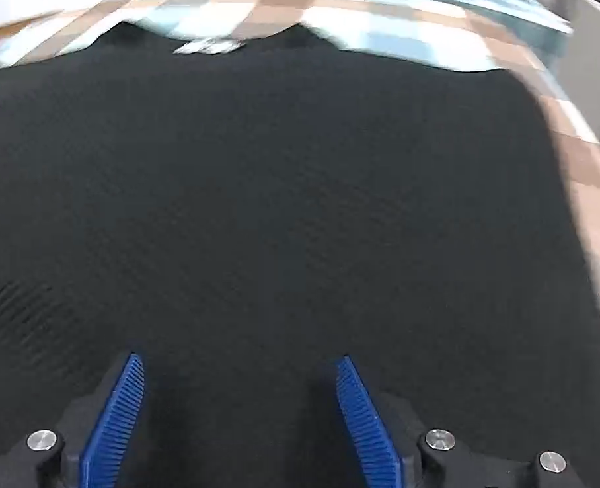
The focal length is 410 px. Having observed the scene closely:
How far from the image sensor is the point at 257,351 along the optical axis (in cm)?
12.6

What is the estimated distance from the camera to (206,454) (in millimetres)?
104

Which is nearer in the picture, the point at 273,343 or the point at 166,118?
the point at 273,343

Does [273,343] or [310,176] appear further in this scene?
[310,176]

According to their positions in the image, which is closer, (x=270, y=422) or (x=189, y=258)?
(x=270, y=422)

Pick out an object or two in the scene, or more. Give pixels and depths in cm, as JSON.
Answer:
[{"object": "black knitted garment", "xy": [222, 202], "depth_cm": 16.8}]

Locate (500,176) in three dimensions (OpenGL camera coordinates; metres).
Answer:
(0.103, 0.034, -0.187)

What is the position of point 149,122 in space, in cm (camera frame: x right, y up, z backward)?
(-8.1, 6.8, -20.4)

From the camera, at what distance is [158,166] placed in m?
0.182

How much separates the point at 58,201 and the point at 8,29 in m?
3.086

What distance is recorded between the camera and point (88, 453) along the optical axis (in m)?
0.062

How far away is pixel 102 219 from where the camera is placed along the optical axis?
0.159 m

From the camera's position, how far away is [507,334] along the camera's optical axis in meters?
0.133

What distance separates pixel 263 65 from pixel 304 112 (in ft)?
0.182

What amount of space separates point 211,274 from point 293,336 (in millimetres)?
39

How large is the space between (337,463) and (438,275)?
78 millimetres

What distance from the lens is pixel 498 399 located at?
118mm

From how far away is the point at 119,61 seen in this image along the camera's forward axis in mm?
249
